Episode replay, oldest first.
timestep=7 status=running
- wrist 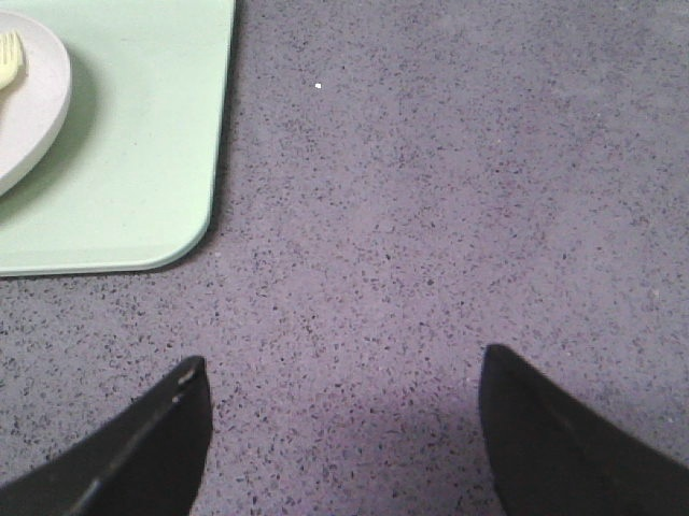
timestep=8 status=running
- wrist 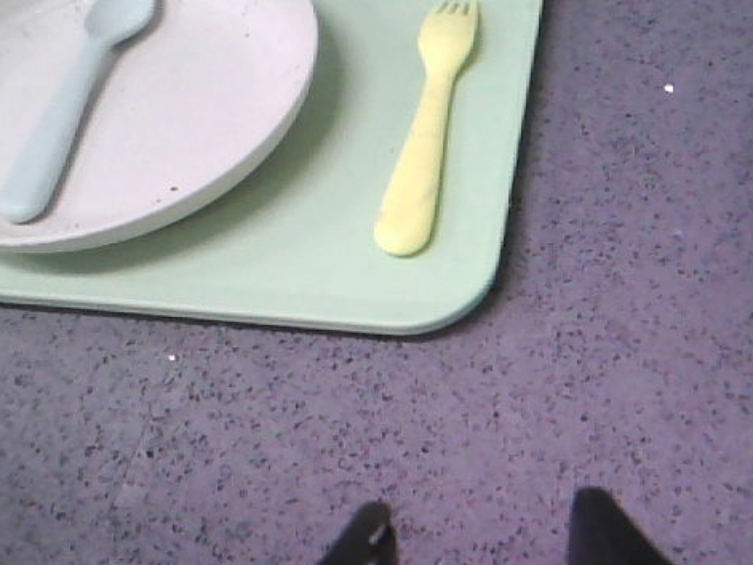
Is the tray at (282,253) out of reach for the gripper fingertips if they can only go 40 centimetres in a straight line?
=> no
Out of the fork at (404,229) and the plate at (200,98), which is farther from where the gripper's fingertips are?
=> the plate
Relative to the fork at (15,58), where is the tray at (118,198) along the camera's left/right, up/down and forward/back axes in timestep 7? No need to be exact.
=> right by 10 centimetres, down by 10 centimetres, back by 6 centimetres
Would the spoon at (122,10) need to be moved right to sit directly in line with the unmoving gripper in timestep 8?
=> yes
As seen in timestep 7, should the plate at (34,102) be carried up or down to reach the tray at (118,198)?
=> down
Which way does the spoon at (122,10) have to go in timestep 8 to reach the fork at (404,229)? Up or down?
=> down
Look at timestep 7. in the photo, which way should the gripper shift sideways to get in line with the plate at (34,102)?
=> left
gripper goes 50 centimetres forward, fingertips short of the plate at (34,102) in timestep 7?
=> no
